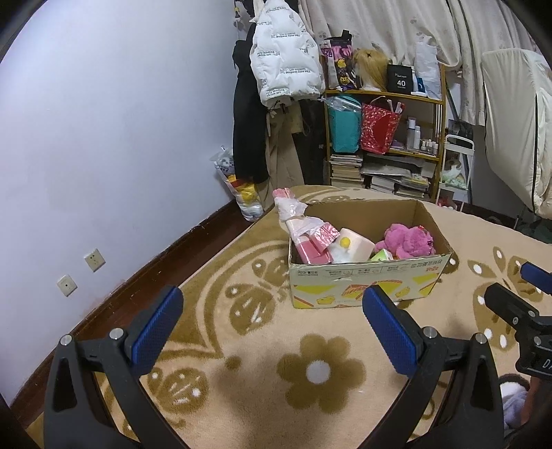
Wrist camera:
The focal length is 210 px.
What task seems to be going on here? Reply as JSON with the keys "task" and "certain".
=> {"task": "picking up items from the floor or putting them in a cardboard box", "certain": false}
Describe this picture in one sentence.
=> Black gripper arms with blue pads reach over a flower-patterned floor covering towards an open cardboard box of mixed items, with a cluttered shelf and hanging clothes behind it.
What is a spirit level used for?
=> Checking whether a surface is level or upright.
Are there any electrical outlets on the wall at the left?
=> Yes, on the lower wall.
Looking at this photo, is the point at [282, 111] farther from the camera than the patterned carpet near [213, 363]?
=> yes
